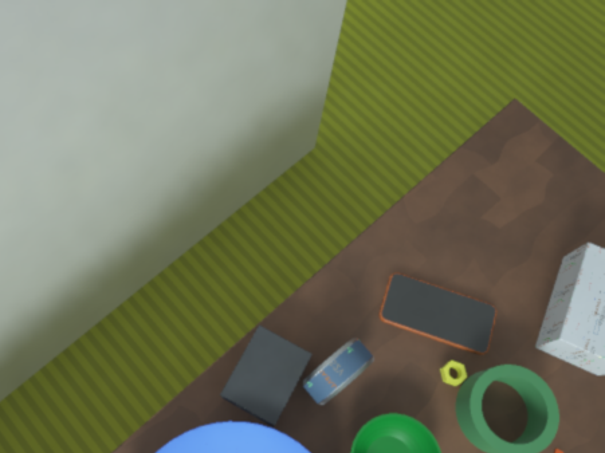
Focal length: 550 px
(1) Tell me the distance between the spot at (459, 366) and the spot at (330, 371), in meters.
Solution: ~0.183 m.
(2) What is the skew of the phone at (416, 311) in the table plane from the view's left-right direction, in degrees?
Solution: ~18 deg.
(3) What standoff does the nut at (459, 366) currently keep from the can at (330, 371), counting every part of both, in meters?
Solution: ~0.096 m.
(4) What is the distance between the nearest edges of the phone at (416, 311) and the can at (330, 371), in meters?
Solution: ~0.058 m.
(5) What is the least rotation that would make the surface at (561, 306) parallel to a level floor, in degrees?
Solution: ~90 deg.
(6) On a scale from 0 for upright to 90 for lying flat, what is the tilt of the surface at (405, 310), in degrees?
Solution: ~90 deg.
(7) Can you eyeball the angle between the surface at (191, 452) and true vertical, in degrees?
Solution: ~43 deg.
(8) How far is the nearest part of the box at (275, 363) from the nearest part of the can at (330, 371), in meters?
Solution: ~0.006 m.
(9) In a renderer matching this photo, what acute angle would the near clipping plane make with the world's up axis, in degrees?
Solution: ~68 deg.
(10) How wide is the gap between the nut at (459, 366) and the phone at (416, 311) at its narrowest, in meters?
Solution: ~0.022 m.
